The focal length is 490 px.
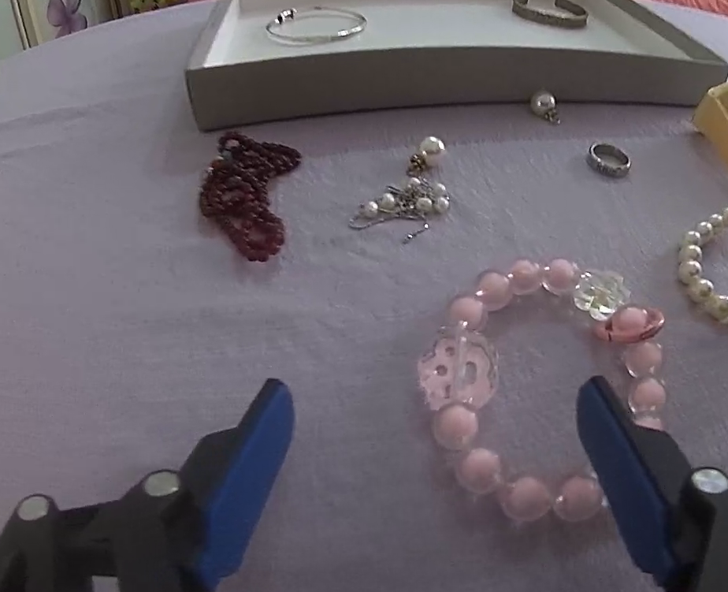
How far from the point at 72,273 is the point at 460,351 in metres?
0.15

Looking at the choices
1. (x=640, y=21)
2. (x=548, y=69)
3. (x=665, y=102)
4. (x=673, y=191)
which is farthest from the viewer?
(x=640, y=21)

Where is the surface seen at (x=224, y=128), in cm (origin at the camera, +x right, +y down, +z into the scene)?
(-7.4, -8.4, 23.2)

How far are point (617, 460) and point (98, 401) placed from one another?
0.15 m

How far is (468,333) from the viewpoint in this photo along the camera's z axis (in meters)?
0.14

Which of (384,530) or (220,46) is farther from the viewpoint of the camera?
(220,46)

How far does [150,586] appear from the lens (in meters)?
0.06

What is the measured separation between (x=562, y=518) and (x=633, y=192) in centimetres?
15.2

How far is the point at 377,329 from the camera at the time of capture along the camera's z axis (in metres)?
0.15

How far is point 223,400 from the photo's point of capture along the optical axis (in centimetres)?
13.8

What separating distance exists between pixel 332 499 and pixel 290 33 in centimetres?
30.6

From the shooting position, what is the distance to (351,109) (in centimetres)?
23.4

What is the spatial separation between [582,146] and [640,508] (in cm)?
19.3

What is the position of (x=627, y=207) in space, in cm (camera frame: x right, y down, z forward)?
(11.3, -3.8, 18.4)

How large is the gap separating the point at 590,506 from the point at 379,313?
8.7 centimetres

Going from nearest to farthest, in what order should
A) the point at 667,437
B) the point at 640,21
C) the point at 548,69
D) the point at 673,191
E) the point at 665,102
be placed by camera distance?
the point at 667,437 → the point at 673,191 → the point at 548,69 → the point at 665,102 → the point at 640,21

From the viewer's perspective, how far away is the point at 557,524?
10.8cm

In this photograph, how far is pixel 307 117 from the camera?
234 mm

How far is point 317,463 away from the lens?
0.12 meters

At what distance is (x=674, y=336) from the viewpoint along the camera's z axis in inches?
5.56

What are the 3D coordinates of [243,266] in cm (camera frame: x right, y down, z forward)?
(-4.4, -1.0, 17.0)

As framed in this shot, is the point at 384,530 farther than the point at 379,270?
No

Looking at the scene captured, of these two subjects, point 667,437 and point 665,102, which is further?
point 665,102
